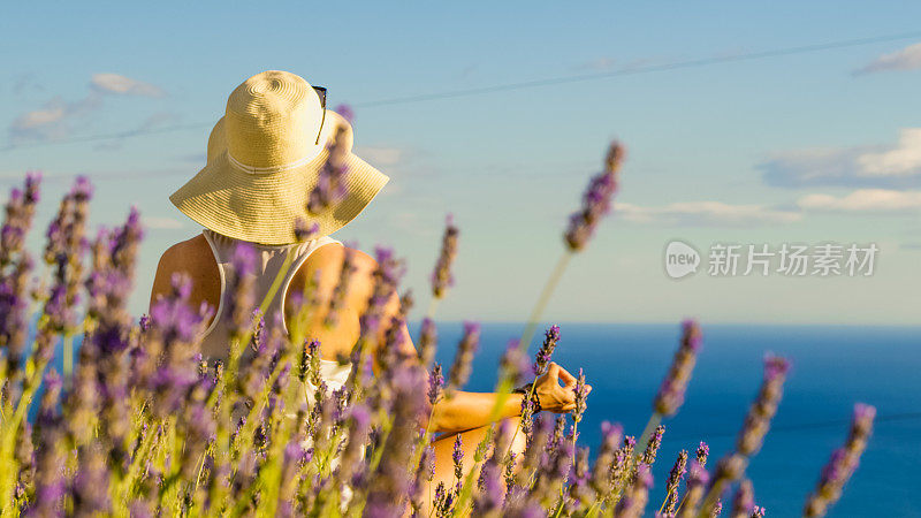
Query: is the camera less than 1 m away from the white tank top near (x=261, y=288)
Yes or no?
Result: No
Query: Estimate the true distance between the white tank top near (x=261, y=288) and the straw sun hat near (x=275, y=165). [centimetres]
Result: I'd say 23.4 cm.
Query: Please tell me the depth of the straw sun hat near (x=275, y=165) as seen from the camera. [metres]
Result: It's 2.152 m away.
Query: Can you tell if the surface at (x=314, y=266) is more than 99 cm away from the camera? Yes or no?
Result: Yes
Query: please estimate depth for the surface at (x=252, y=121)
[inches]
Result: It's about 82.0 in away.
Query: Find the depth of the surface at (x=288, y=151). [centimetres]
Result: It's about 213.5 cm away.
